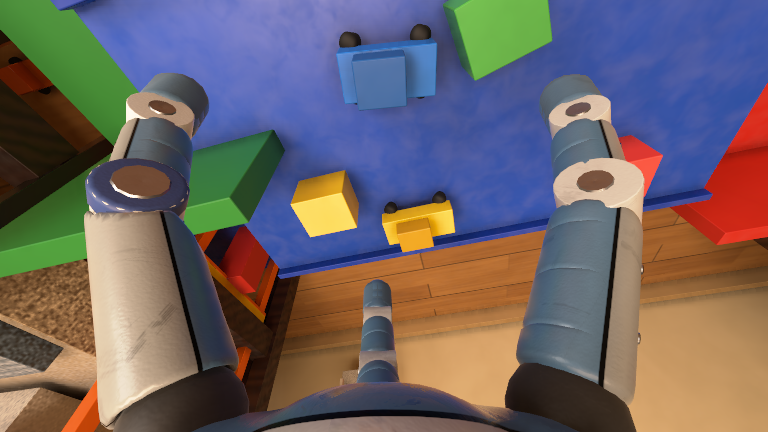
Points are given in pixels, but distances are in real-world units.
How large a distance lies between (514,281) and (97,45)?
1.807 m

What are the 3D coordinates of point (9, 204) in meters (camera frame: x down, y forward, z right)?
(-0.020, 0.485, -0.646)

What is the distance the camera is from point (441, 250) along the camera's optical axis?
1422mm

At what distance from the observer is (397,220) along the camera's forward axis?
51.6cm

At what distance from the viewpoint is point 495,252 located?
1.441m

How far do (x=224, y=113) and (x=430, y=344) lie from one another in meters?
1.736

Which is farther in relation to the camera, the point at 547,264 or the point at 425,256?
the point at 425,256

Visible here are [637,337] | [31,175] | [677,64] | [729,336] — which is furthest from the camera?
[729,336]

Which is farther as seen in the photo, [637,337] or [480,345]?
[480,345]

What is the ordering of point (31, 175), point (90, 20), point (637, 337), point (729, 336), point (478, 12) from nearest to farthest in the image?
point (637, 337)
point (478, 12)
point (90, 20)
point (31, 175)
point (729, 336)

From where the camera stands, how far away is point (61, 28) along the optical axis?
1.568 ft

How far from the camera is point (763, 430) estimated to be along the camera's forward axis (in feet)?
3.844

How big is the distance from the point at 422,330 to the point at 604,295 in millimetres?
1886

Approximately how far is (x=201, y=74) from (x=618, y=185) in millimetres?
490

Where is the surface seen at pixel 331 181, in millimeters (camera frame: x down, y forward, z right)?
(-59, 480, -90)

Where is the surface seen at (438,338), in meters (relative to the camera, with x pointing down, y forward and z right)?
(0.777, 1.784, 0.346)

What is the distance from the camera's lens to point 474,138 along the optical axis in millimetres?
466

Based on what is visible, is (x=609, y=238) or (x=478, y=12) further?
(x=478, y=12)

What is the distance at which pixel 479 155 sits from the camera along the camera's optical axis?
48.7 centimetres

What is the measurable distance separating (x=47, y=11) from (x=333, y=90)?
0.506m

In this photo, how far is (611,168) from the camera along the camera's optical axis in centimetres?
6.8

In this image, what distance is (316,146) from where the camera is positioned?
18.45 inches

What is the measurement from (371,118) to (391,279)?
4.070ft
